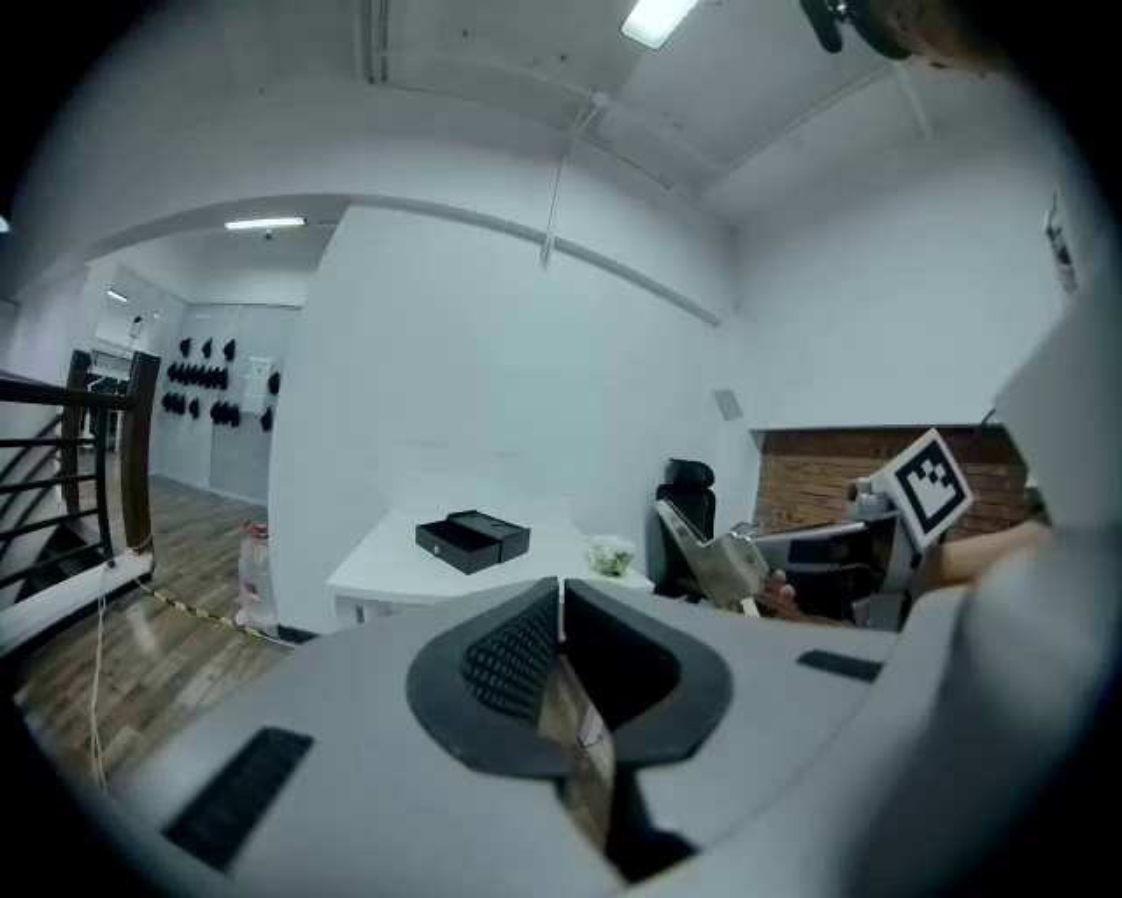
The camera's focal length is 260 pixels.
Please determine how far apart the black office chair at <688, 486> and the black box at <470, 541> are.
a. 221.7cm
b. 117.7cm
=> b. 117.7cm
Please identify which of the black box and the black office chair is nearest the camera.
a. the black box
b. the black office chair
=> a. the black box
